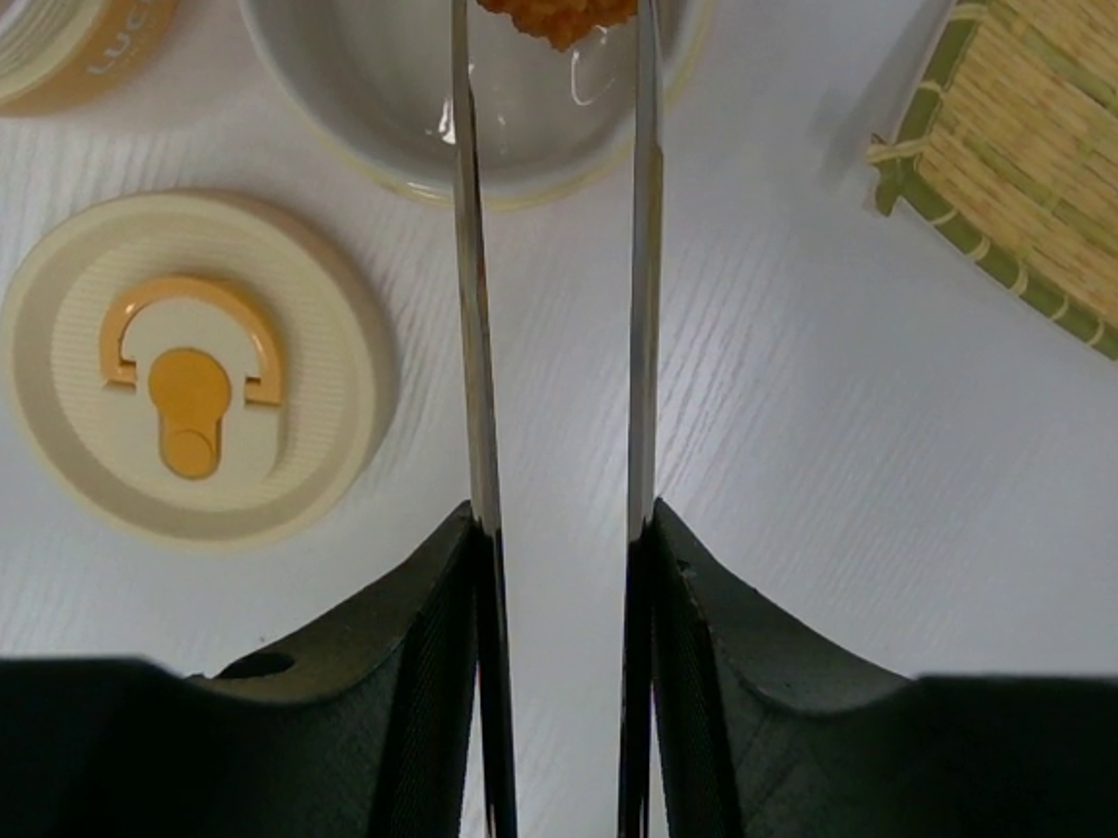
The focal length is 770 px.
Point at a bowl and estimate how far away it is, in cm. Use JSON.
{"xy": [343, 10], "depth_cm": 20.7}
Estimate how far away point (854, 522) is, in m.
0.276
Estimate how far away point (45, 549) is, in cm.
26.8
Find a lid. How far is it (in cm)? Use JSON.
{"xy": [197, 356], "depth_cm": 23.3}
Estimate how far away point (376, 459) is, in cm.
26.3
